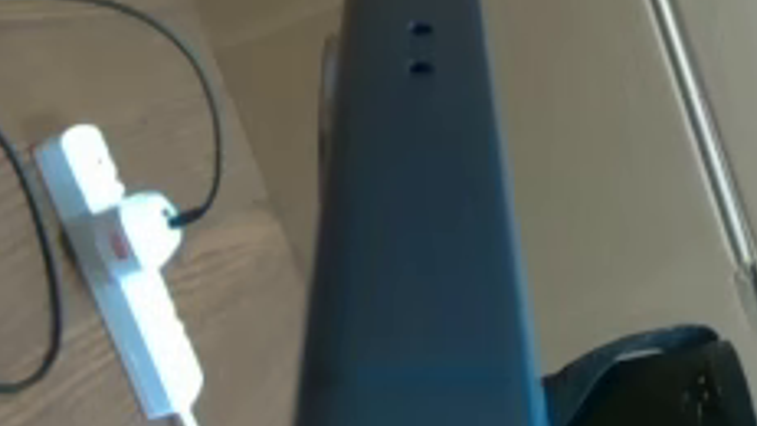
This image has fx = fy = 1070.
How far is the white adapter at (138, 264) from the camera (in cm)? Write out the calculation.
Physical size ≈ 20.7 cm
Opposite edges: (77, 125), (196, 395)
Size in the image = √((196 - 77)² + (395 - 125)²) = 295 px
Depth = focal length · physical size / size in the image = 1070 · 20.7 / 295 = 75.1 cm
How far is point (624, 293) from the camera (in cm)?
108.3
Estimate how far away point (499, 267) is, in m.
0.082
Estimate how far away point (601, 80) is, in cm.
104.9
